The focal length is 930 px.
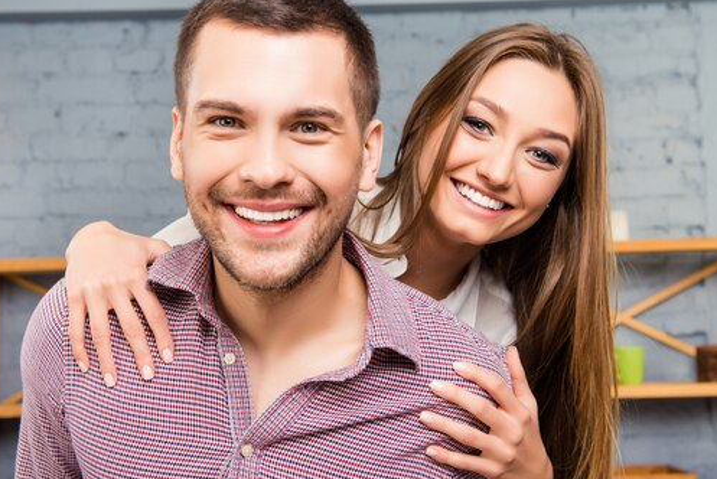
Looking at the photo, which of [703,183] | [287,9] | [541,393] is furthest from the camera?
[703,183]

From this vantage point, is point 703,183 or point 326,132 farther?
point 703,183

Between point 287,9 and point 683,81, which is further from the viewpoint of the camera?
point 683,81

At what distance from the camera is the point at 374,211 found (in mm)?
1826

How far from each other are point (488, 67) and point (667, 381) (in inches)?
64.4

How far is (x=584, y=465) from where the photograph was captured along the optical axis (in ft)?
5.21

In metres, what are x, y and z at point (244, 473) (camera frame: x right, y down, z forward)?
(-0.14, 0.29, 1.14)

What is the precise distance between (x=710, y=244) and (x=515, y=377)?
1524mm

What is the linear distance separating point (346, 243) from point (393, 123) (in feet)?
5.49

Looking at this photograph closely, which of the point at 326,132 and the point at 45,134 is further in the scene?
the point at 45,134

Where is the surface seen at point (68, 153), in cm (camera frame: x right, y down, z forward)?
(-95, -28, 306)

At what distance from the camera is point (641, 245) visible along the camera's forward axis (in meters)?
2.71

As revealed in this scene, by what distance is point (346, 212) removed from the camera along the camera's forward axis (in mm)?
1179

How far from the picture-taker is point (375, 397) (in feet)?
3.91

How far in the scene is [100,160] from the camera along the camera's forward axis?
3046 millimetres

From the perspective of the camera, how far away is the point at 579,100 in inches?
68.8

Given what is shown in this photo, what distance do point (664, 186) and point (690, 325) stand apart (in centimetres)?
45

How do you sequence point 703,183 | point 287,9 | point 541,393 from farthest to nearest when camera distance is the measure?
1. point 703,183
2. point 541,393
3. point 287,9

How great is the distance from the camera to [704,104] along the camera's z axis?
9.86 ft

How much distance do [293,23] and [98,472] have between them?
0.62 meters

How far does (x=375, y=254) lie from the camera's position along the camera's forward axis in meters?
1.66

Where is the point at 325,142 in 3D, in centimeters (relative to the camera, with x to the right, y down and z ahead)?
(-4, -12, 114)

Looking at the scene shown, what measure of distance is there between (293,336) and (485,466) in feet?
1.01
